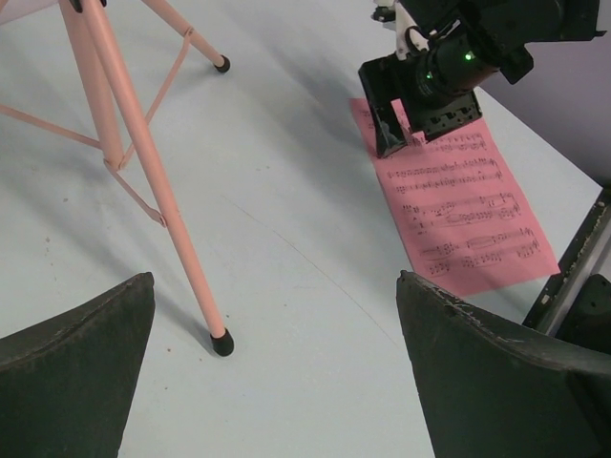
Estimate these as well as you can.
Weighing the surface at (226, 381) against the surface at (104, 46) for camera distance, the nearer is the surface at (104, 46).
The surface at (515, 197) has a depth from the camera of 0.587 m.
The estimated depth of the surface at (517, 372) from the camera is 0.077 m.
The surface at (445, 88) has a depth from the camera of 0.408 m.
